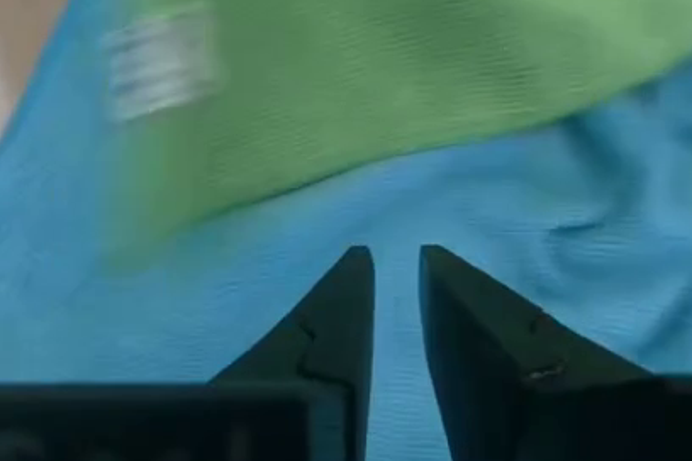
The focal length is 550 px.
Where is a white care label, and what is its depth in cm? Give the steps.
Location: (160, 49)
Edges: (108, 76), (213, 47)
Size in the image = √((213 - 108)² + (76 - 47)²) = 109 px
Physical size ≈ 3.3 cm
Depth = focal length × physical size / size in the image = 550 × 3.3 / 109 = 16.7 cm
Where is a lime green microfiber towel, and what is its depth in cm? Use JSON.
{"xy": [435, 0], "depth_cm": 17.5}
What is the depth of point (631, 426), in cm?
4.2
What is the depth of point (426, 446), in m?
0.16
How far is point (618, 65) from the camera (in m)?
0.18
